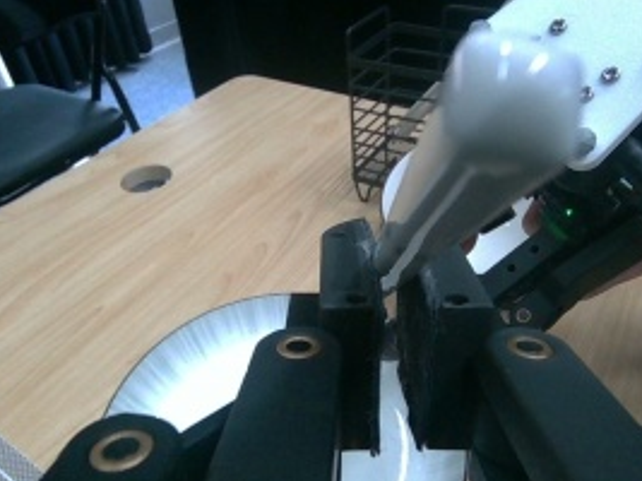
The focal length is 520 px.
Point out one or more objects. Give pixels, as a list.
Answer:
- long white ceramic spoon [479, 128]

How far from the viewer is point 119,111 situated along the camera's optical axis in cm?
109.3

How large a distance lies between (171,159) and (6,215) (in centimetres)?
15.9

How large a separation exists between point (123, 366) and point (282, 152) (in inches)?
10.95

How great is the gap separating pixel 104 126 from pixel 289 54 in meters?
0.765

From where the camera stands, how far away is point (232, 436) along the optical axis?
2.26 inches

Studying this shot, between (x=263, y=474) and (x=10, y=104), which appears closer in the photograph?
(x=263, y=474)

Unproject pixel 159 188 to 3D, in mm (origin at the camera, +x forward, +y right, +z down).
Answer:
(501, -153, -49)

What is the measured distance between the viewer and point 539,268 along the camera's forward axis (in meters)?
0.187

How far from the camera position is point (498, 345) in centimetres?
7.2

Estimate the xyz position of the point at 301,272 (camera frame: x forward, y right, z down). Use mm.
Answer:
(397, -14, 25)

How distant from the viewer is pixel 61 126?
1.031 metres

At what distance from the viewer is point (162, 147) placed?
22.14 inches

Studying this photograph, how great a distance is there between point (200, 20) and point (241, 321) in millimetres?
1328

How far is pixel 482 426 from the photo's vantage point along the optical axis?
0.076 metres

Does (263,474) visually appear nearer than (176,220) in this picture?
Yes

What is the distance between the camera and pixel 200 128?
0.590 metres

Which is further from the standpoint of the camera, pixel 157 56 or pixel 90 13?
pixel 157 56
